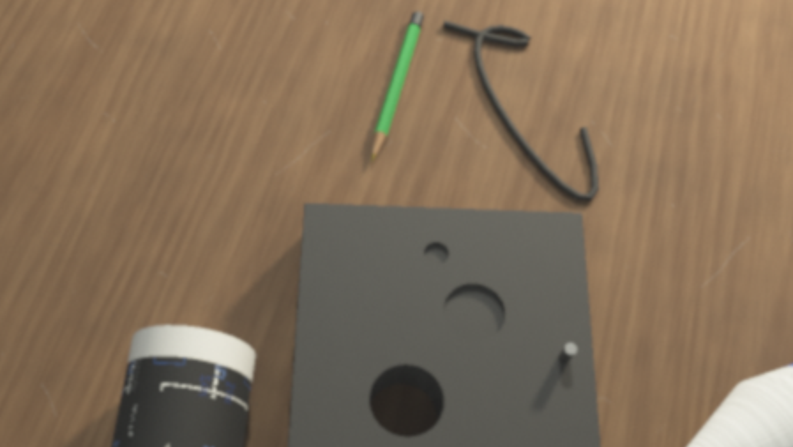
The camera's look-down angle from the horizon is 61 deg.
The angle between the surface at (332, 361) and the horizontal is 0 deg.
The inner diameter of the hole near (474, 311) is 0.03 meters.
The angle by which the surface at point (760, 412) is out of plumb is 46 deg.
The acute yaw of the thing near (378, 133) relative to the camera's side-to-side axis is 76 deg.
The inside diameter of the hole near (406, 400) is 0.04 meters.
